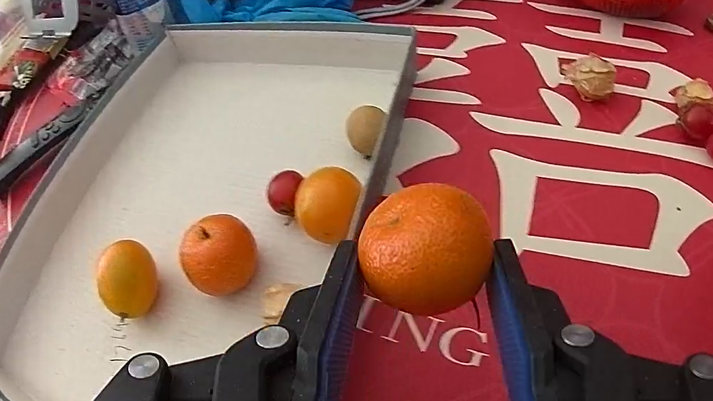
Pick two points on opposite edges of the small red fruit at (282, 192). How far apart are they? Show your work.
Actual size ~ 2.2 cm
Endpoints: (277, 213), (288, 170)
Size in pixels = sqrt((288 - 277)**2 + (213 - 170)**2) = 44 px
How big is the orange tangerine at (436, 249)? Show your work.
Actual size ~ 3.4 cm
Endpoints: (358, 241), (492, 256)
Size in pixels = sqrt((492 - 358)**2 + (256 - 241)**2) = 135 px
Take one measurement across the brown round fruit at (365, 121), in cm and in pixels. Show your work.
Actual size ~ 2.5 cm
Endpoints: (354, 149), (372, 106)
Size in pixels = sqrt((372 - 354)**2 + (149 - 106)**2) = 47 px
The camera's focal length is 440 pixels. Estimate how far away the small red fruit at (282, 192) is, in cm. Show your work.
Distance from the camera = focal length * actual size / size in pixels = 440 * 2.2 / 44 = 22.0 cm
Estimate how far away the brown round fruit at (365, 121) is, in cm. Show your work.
Distance from the camera = focal length * actual size / size in pixels = 440 * 2.5 / 47 = 23.4 cm
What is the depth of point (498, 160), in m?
0.240
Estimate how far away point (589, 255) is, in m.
0.194
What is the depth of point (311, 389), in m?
0.067
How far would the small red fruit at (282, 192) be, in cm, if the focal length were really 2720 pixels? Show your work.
Distance from the camera = focal length * actual size / size in pixels = 2720 * 2.2 / 44 = 136.0 cm
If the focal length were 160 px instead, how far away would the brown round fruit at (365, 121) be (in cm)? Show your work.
Distance from the camera = focal length * actual size / size in pixels = 160 * 2.5 / 47 = 8.5 cm
